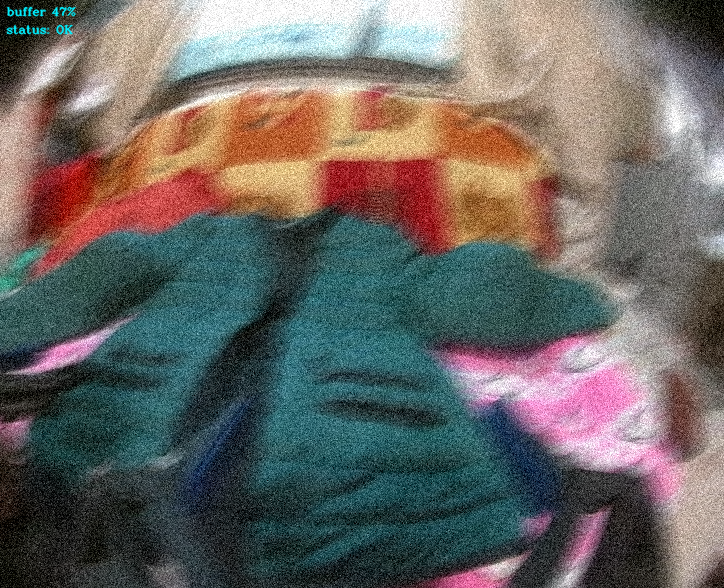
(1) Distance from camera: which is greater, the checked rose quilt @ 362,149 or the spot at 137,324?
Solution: The more distant is the checked rose quilt @ 362,149.
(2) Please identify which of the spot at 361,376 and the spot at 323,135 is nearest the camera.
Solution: The spot at 361,376 is closest.
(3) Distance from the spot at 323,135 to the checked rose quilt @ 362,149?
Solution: 98 millimetres
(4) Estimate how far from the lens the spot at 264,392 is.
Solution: Maybe 234 millimetres.
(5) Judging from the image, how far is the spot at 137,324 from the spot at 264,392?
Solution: Around 234 millimetres, point to point.
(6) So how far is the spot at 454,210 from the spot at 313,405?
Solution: I'd say 498 millimetres.
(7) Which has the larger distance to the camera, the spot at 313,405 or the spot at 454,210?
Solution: That's the spot at 454,210.
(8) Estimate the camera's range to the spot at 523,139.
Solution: Roughly 535 millimetres from the viewpoint.
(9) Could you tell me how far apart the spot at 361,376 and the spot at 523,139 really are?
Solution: Estimated: 728 millimetres.
